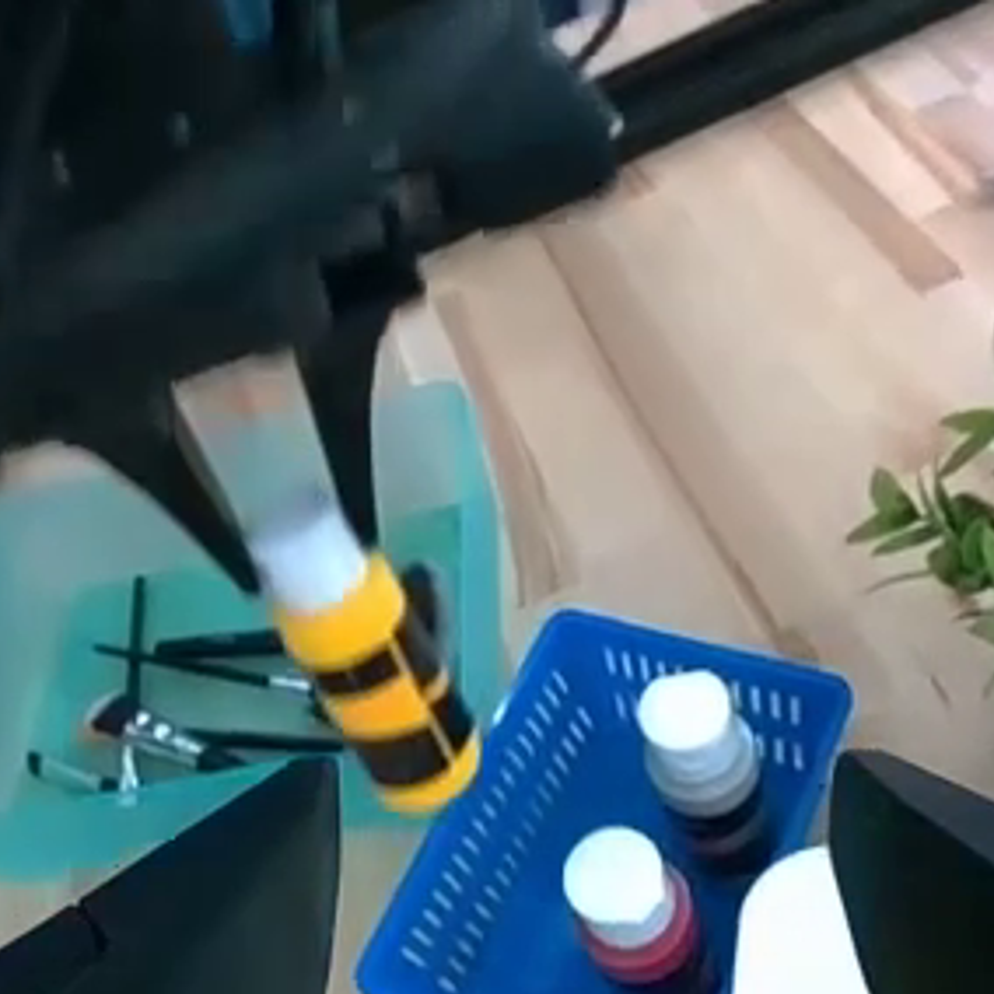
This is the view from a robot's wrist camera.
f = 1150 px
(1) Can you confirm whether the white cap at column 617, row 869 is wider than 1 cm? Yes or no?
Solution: yes
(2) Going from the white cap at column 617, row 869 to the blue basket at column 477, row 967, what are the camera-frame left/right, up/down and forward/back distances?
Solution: left 4.0 cm; down 5.6 cm; forward 9.7 cm
